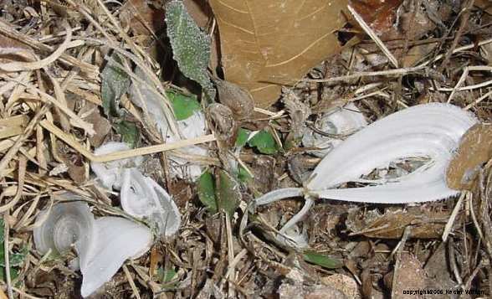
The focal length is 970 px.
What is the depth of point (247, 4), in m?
0.380
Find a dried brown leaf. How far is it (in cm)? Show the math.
Position in the image: (407, 277)
Edges: (403, 297), (412, 255)
Span in pixels = √((412 − 403)² + (297 − 255)²) = 43 px
Real span ≈ 1.9 cm
Distance = focal length × real span / span in pixels = 970 × 1.9 / 43 = 42.9 cm
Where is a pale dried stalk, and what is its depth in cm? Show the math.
Position in the image: (124, 152)
Edges: (40, 124), (212, 141)
Span in pixels = √((212 − 40)² + (141 − 124)²) = 173 px
Real span ≈ 7.3 cm
Distance = focal length × real span / span in pixels = 970 × 7.3 / 173 = 40.9 cm
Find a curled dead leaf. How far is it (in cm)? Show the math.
Position in the image: (235, 98)
Edges: (214, 79), (252, 113)
Span in pixels = √((252 − 214)² + (113 − 79)²) = 51 px
Real span ≈ 2.2 cm
Distance = focal length × real span / span in pixels = 970 × 2.2 / 51 = 41.8 cm
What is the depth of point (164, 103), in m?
0.412
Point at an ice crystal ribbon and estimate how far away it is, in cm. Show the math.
Position in the image: (384, 150)
Edges: (253, 203), (476, 121)
Span in pixels = √((476 − 253)² + (203 − 121)²) = 238 px
Real span ≈ 10.0 cm
Distance = focal length × real span / span in pixels = 970 × 10.0 / 238 = 40.8 cm
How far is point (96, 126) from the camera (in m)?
0.416
